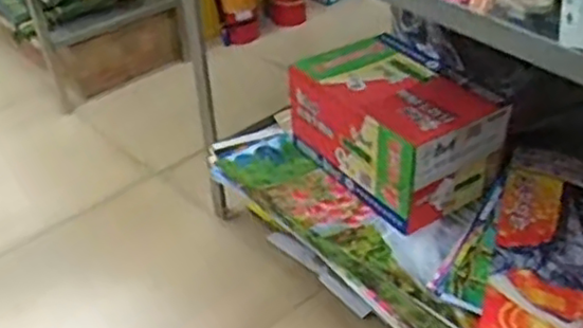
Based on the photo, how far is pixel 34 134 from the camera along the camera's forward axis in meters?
2.027

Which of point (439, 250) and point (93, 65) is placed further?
point (93, 65)

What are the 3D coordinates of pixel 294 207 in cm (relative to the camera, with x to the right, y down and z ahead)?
(0.7, 8.7, 137.9)

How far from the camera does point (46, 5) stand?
207.0 centimetres

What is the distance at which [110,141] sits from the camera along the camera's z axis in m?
1.968

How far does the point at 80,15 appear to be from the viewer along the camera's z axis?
2013 mm

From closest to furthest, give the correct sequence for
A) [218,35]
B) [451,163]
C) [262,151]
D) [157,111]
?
[451,163]
[262,151]
[157,111]
[218,35]

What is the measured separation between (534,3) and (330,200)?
0.702m

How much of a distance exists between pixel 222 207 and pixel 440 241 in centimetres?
55.1

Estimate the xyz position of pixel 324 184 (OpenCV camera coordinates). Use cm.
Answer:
(7.0, 4.4, 147.8)

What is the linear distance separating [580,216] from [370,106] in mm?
463

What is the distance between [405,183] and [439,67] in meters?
0.284

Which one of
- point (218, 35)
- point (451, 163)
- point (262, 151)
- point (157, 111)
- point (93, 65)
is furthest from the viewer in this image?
point (218, 35)

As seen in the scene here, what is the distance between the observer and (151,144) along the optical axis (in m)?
1.916

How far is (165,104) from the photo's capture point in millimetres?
1860

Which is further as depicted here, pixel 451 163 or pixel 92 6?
pixel 92 6

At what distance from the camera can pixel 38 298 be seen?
1.531 m

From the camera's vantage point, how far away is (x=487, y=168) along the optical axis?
1.414m

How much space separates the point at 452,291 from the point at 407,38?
2.227 feet

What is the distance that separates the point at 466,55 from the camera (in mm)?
1440

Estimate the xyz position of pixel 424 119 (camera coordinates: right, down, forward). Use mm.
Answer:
(249, -84, 1300)

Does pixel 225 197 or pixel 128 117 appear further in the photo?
pixel 128 117

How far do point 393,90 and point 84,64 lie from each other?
42.78 inches
